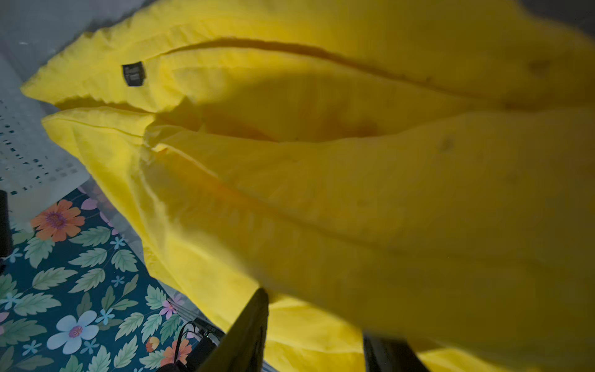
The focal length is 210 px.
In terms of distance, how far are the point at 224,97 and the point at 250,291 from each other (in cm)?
8.5

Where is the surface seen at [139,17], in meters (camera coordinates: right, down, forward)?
(-0.089, -0.078, 0.106)

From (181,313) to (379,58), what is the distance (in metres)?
0.841

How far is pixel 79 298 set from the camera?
55.3 cm

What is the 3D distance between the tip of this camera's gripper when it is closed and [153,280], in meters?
0.813

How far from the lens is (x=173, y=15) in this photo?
9.3cm

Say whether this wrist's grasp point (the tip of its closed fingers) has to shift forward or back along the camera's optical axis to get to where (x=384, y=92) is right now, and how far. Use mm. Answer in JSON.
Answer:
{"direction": "back", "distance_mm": 25}

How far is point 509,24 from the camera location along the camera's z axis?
5.3 cm

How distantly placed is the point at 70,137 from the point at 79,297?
569 millimetres

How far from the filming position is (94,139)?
211 mm

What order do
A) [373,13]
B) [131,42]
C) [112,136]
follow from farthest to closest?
1. [112,136]
2. [131,42]
3. [373,13]

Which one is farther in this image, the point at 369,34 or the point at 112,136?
the point at 112,136

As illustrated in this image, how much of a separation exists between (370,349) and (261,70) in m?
0.099

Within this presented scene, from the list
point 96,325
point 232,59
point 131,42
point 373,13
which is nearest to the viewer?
point 373,13

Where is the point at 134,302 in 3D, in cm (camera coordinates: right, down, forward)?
(-54.0, 35.0, 63.2)

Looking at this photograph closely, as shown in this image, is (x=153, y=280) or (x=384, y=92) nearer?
(x=384, y=92)

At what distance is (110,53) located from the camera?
0.134m

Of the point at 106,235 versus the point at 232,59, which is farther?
the point at 106,235

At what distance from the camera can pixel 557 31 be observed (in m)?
0.050

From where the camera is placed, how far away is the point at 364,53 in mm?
68

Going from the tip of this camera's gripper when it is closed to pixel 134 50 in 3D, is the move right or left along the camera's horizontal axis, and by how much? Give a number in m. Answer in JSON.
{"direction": "left", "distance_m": 0.102}

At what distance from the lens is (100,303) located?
1.901 ft

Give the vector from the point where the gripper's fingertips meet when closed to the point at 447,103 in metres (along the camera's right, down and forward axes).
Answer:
(0.043, -0.072, -0.030)

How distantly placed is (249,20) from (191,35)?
0.036m

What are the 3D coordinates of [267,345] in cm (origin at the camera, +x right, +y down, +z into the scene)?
(-3.0, 10.6, 14.1)

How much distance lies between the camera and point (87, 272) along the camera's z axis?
572 millimetres

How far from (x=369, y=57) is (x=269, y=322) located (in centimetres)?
11.1
